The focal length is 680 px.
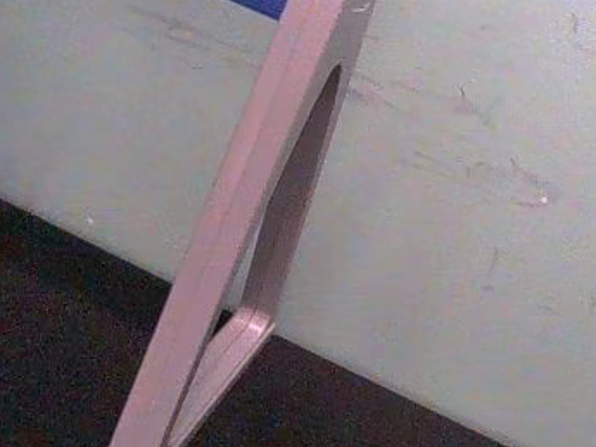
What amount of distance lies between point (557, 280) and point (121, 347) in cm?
25.4

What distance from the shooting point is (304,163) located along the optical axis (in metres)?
0.345

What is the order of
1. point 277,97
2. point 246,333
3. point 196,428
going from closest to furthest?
point 277,97 < point 196,428 < point 246,333

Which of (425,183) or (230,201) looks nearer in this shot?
(230,201)

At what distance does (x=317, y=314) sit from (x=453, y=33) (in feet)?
0.625

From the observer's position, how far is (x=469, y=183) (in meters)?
0.393

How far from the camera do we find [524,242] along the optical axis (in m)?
0.393

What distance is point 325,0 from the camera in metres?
0.255

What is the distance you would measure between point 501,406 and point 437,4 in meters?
0.246

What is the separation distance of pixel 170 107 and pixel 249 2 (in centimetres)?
17.6

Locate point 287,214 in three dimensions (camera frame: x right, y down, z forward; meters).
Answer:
(-0.006, -0.004, 0.381)

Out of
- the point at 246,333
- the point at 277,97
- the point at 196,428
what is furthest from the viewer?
the point at 246,333

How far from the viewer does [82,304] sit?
1.334 ft

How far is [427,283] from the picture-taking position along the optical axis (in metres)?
0.417

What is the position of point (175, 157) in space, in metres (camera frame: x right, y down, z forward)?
(-0.079, -0.042, 0.444)

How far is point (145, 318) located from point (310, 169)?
148 millimetres

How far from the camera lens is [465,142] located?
38.7cm

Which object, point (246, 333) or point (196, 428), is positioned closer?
point (196, 428)

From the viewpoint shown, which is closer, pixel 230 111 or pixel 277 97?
pixel 277 97

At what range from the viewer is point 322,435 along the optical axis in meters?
0.373

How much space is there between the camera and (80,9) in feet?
1.422

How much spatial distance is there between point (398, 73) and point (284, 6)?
136mm

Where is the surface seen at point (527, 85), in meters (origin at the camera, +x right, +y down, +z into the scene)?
(0.124, -0.074, 0.368)
